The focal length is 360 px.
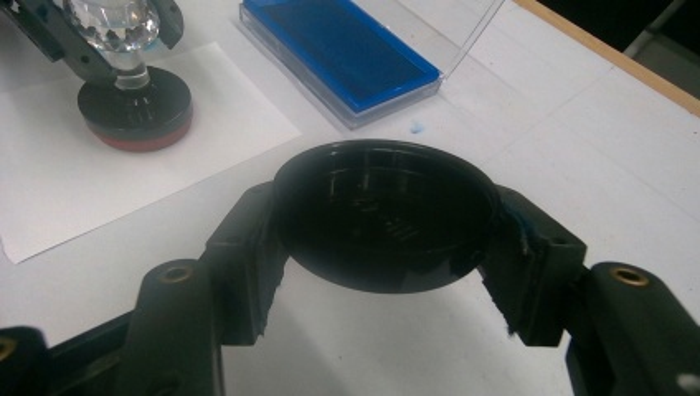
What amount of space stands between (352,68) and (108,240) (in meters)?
0.175

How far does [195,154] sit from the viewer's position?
0.193 m

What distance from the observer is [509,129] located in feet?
0.867

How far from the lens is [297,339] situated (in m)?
0.149

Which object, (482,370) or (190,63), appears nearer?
(482,370)

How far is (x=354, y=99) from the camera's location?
0.223 meters

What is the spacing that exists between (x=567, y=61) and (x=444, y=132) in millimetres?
200

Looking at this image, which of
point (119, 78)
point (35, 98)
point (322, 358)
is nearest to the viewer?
point (322, 358)

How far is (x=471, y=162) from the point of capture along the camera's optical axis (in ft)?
0.769

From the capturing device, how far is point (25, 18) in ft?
0.463

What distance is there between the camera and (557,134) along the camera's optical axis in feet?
0.896

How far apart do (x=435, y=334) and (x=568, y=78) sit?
0.289 meters

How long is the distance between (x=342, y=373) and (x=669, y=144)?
0.330 metres

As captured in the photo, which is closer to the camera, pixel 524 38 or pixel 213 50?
pixel 213 50

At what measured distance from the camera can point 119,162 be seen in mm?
180

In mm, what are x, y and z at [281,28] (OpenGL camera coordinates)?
(-48, 120, -254)

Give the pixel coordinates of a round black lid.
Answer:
[383,215]

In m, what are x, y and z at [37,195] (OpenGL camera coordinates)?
(-0.141, 0.001, -0.161)
